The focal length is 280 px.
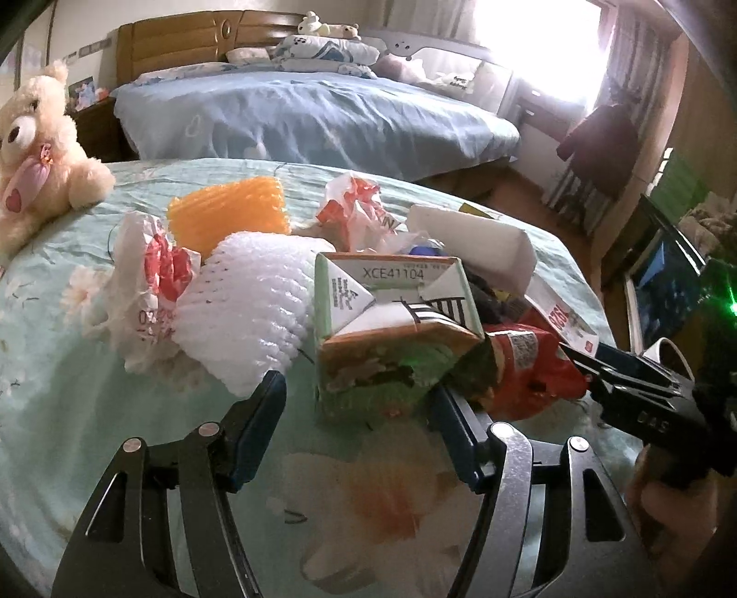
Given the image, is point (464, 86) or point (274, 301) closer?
point (274, 301)

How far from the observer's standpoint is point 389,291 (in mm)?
82

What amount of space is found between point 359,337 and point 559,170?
258.1 centimetres

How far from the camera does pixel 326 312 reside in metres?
0.072

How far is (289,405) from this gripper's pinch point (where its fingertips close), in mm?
36

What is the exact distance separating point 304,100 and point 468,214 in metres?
0.422

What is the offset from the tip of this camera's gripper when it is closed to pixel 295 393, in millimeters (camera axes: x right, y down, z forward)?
(-30, 11, 7)

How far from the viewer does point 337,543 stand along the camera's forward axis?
9.1 cm

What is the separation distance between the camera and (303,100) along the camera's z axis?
0.395 m

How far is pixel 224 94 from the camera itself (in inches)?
13.22

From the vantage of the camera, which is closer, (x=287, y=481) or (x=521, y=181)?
(x=287, y=481)

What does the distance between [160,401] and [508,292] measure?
0.646ft

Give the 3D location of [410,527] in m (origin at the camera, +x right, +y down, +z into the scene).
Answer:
(0.026, 0.104, 0.099)

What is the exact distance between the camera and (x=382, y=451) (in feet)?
0.408

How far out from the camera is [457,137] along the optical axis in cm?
73.7

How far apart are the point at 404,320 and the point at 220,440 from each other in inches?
2.44

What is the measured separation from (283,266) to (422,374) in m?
0.072

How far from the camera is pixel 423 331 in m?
0.073

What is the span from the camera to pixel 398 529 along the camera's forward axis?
0.098 metres

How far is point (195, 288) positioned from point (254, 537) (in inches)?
4.63

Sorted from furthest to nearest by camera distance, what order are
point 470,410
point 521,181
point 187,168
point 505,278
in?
point 521,181 → point 187,168 → point 505,278 → point 470,410

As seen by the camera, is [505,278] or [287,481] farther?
[505,278]

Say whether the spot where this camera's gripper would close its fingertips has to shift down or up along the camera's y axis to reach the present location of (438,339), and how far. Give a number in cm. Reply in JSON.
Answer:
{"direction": "up", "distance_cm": 2.4}

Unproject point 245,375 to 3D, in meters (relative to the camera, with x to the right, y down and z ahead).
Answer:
(-0.043, 0.029, 0.104)

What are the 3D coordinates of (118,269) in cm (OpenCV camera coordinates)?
(-10.6, -1.5, 9.4)

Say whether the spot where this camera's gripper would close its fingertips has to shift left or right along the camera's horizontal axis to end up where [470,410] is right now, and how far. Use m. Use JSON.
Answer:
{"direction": "right", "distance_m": 0.038}

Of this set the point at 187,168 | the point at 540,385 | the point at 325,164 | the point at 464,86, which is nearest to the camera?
the point at 540,385
